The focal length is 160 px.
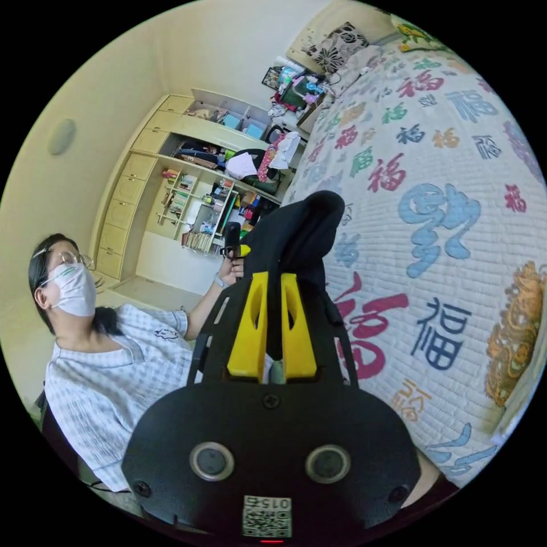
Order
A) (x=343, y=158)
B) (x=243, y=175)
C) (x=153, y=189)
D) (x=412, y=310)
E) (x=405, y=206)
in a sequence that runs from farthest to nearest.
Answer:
1. (x=153, y=189)
2. (x=243, y=175)
3. (x=343, y=158)
4. (x=405, y=206)
5. (x=412, y=310)

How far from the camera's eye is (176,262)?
7.969 feet

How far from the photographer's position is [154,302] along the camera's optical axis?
1801 millimetres

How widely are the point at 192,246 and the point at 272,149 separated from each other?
5.207ft

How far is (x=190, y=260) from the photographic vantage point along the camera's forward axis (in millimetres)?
2480

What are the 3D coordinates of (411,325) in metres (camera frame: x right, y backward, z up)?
(0.182, -0.160, -0.064)

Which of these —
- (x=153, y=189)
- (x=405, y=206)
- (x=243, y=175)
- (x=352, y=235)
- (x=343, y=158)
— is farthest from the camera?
(x=153, y=189)

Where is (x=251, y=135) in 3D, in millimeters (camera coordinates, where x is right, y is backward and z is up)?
(-360, -1907, 2216)

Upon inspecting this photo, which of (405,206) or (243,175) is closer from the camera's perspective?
(405,206)

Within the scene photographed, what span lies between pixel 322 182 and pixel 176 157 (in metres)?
2.38

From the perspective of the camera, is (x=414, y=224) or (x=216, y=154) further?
(x=216, y=154)

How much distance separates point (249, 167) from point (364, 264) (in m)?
1.68

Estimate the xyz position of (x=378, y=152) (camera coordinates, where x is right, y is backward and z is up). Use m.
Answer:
(0.252, -0.268, 0.301)

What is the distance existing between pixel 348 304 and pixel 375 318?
6.4 centimetres

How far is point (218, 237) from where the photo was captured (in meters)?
2.18

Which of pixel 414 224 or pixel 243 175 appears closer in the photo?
pixel 414 224

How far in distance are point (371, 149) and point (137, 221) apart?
9.126ft

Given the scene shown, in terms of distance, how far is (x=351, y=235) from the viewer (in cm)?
31.4

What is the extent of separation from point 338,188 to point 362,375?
0.46 m

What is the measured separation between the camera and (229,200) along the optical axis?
209.2 centimetres

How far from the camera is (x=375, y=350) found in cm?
19.8

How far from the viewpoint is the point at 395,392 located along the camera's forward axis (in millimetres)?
143

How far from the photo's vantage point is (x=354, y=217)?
1.035ft
